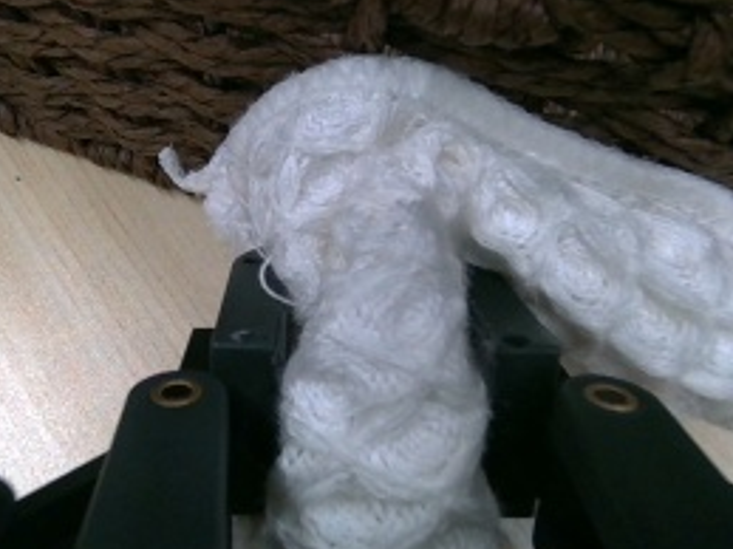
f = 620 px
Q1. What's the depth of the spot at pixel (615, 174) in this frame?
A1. 8.0 cm

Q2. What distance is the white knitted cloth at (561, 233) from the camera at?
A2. 8.0 cm

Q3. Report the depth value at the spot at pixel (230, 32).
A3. 8.4 cm

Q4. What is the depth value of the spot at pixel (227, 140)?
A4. 8.6 cm

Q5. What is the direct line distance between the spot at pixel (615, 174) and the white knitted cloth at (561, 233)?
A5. 1.0 cm

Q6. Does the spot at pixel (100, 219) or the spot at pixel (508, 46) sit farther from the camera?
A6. The spot at pixel (100, 219)

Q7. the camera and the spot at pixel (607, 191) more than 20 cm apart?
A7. No

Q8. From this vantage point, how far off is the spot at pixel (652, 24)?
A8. 6.7 cm

